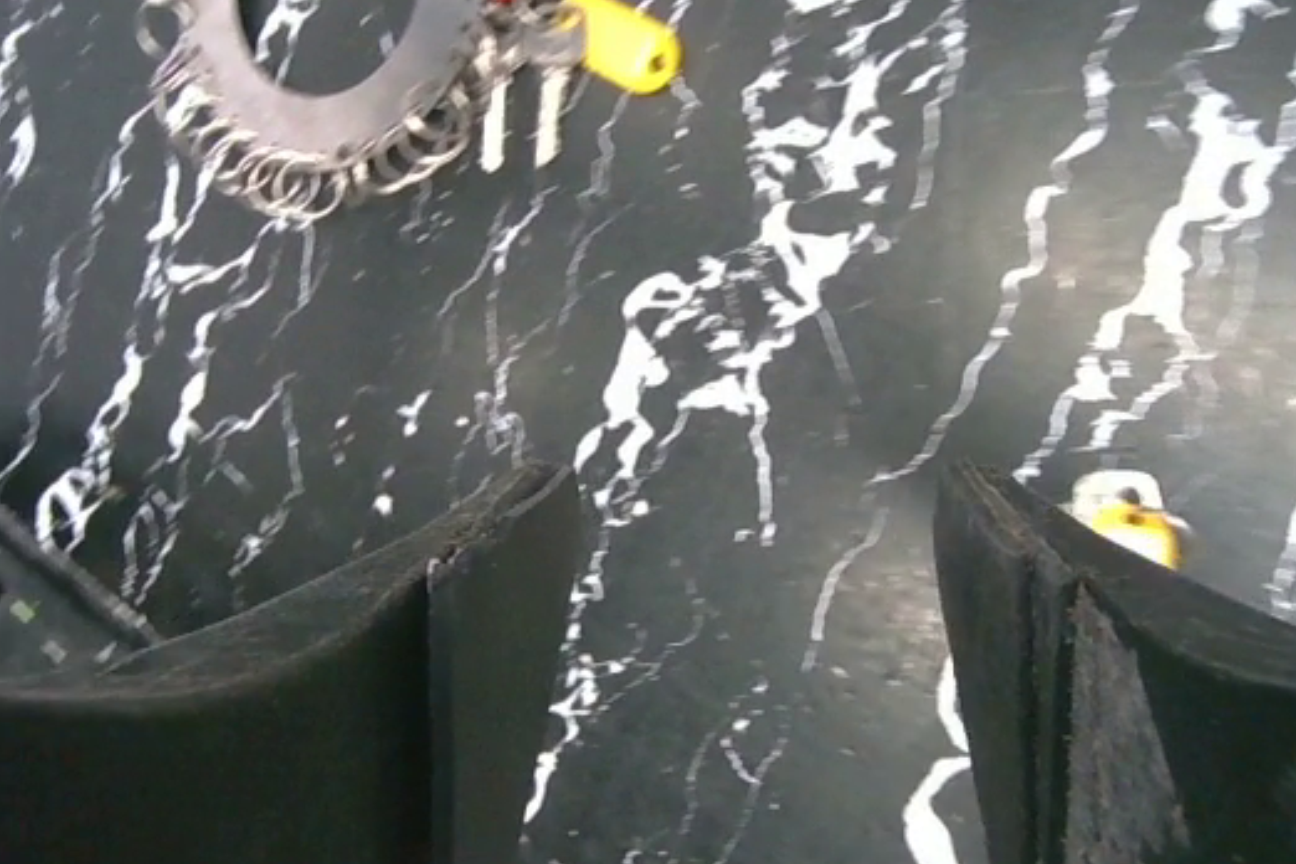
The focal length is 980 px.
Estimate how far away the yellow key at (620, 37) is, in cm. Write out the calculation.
Real span ≈ 2.4 cm
Edge pixels: (601, 77), (635, 8)
Apparent span = √((635 - 601)² + (77 - 8)²) = 77 px
Depth = focal length × real span / apparent span = 980 × 2.4 / 77 = 30.5 cm
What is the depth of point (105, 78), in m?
0.390
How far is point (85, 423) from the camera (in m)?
0.386
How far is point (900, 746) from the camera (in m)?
0.283
